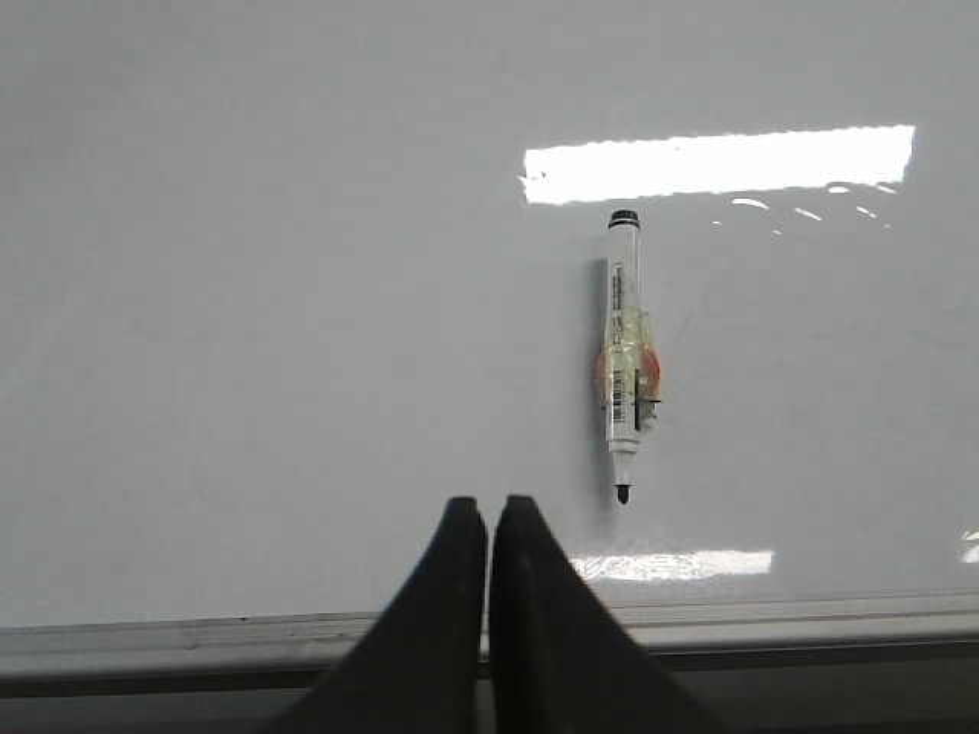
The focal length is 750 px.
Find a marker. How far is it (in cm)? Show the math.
Pixel: (621, 354)
Endpoints: (626, 210), (626, 503)
Span in pixels = 503 - 210 = 293 px
Real span ~ 13.7 cm
Depth = focal length * real span / span in pixels = 750 * 13.7 / 293 = 35.1 cm
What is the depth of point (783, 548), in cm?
33.2
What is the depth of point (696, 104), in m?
0.410
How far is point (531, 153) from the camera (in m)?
0.397
